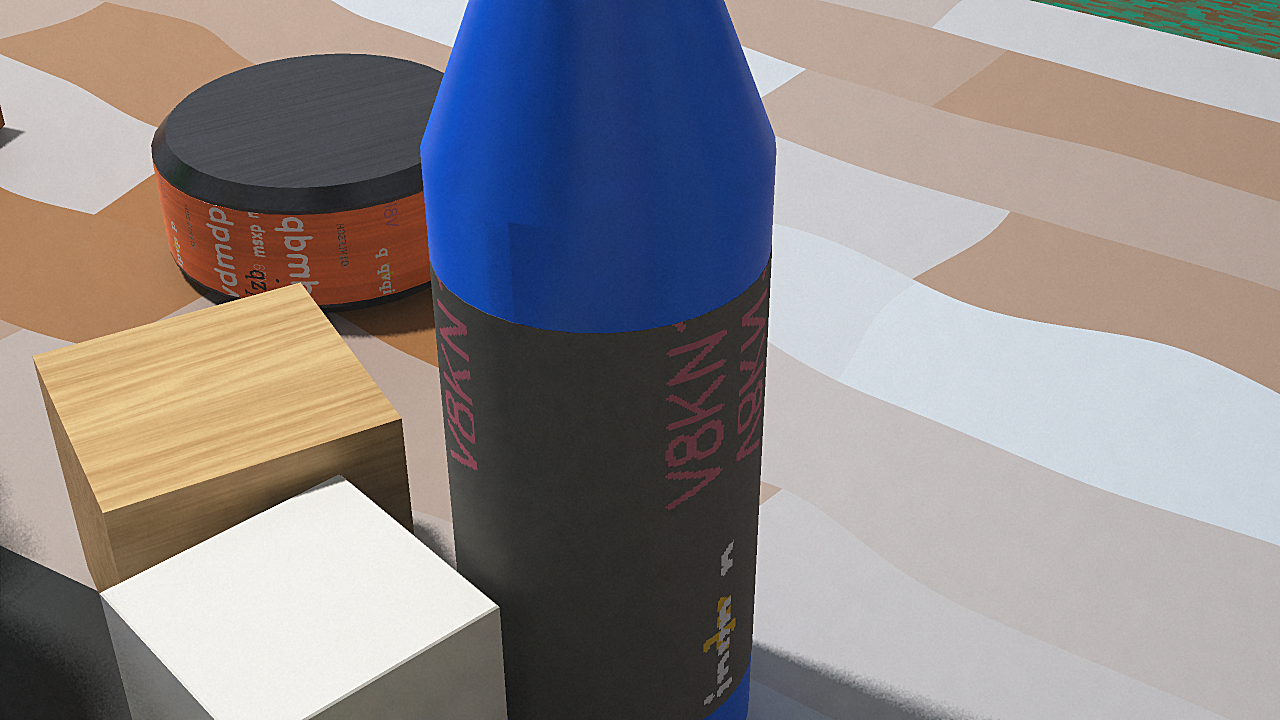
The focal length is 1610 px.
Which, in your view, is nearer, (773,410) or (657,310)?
(657,310)

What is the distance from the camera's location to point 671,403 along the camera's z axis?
0.225 m

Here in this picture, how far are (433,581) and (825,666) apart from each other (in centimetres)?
8.4

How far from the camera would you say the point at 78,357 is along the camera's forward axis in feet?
0.951

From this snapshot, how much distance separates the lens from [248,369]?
287 mm

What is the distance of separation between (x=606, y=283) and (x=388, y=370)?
17.4 centimetres

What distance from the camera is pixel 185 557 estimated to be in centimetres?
25.5

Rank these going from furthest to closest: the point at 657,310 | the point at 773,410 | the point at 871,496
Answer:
the point at 773,410
the point at 871,496
the point at 657,310

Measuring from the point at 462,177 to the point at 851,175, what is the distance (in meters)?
0.258

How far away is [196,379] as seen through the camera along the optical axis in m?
0.284

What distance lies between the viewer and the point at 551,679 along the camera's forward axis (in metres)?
0.255

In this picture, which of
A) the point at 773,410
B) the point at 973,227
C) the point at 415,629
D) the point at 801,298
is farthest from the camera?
the point at 973,227

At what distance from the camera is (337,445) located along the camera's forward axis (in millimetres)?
271

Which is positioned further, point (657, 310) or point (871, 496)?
point (871, 496)

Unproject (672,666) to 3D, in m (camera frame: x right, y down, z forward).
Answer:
(0.005, 0.049, 0.255)

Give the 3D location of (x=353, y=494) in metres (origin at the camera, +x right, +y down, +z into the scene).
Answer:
(-0.048, 0.022, 0.268)

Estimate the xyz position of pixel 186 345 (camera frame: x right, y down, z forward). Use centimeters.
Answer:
(-8.3, -0.3, 29.3)

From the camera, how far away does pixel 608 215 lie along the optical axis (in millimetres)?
207

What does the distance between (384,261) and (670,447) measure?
17.6cm

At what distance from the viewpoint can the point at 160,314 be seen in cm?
39.6

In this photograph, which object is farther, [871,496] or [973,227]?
[973,227]

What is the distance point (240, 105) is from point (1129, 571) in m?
0.246
